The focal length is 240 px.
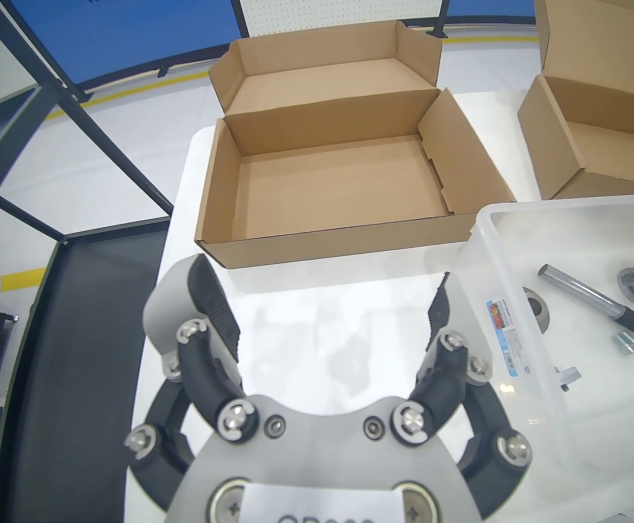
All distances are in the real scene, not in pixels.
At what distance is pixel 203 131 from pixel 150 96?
5.097 ft

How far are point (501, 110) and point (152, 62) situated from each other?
6.722ft

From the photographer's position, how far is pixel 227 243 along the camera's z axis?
0.235 m

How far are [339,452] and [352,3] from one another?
1842 millimetres

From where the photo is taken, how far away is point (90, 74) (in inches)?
56.01

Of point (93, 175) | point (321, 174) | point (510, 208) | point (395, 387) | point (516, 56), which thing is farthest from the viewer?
point (516, 56)

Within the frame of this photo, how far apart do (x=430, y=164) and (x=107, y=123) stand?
185.2cm

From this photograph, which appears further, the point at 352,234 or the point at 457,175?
the point at 457,175

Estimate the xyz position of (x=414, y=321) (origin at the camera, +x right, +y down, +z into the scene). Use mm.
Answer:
(110, 61, 250)

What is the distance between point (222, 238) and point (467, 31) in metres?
2.356

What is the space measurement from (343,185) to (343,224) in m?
0.067

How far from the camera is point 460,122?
0.286m

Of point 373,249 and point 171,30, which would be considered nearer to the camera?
point 373,249

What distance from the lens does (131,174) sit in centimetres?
42.6

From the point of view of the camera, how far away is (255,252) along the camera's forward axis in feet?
0.848

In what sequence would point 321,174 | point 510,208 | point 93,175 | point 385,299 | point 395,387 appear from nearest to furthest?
point 510,208
point 395,387
point 385,299
point 321,174
point 93,175

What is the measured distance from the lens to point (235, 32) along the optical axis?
4.747 ft

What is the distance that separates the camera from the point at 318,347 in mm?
246

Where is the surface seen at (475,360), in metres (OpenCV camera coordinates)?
(0.056, 0.033, 0.078)

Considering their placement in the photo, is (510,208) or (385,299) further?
(385,299)

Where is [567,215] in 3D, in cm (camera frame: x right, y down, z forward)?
(23.2, -4.3, 19.7)

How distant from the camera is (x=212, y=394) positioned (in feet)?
0.229

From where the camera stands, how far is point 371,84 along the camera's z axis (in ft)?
1.140
